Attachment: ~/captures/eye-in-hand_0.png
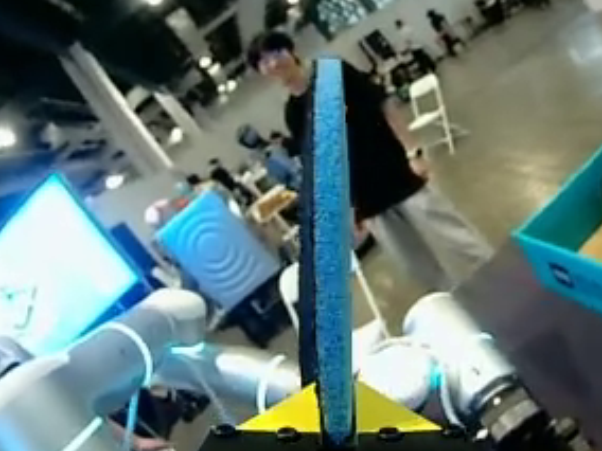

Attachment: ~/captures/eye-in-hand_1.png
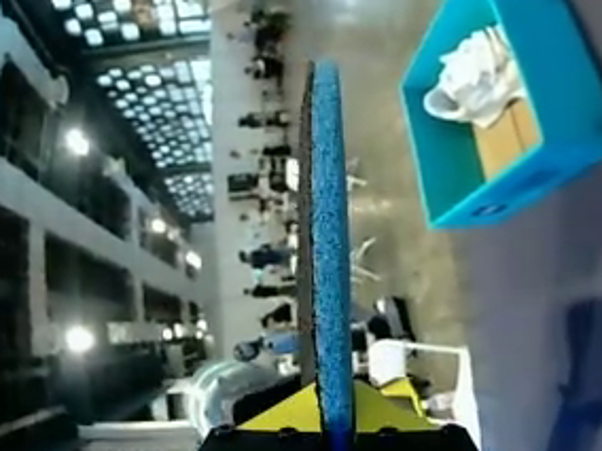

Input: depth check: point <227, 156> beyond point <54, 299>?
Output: yes
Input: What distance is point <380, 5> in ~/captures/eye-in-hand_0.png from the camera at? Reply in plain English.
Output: In camera coordinates, point <380, 5> in ~/captures/eye-in-hand_0.png has a depth of 24 feet.
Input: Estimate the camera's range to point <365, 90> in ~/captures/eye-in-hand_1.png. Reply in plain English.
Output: Point <365, 90> in ~/captures/eye-in-hand_1.png is at a depth of 14 feet.
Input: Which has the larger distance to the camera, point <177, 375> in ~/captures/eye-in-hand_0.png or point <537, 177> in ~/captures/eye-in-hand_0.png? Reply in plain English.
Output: Of point <177, 375> in ~/captures/eye-in-hand_0.png and point <537, 177> in ~/captures/eye-in-hand_0.png, the one with the larger depth is point <537, 177> in ~/captures/eye-in-hand_0.png.
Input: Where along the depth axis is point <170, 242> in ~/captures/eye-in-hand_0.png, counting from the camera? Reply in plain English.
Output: By my estimate, point <170, 242> in ~/captures/eye-in-hand_0.png is 11 feet from the camera.
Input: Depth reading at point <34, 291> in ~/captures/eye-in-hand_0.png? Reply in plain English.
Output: The distance from the camera to point <34, 291> in ~/captures/eye-in-hand_0.png is 6 feet.
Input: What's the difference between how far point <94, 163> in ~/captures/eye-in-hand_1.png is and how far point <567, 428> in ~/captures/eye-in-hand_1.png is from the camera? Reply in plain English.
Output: Point <94, 163> in ~/captures/eye-in-hand_1.png is farther from the camera than point <567, 428> in ~/captures/eye-in-hand_1.png by 23 feet.
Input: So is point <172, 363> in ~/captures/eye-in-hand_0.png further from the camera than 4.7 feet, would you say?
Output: no
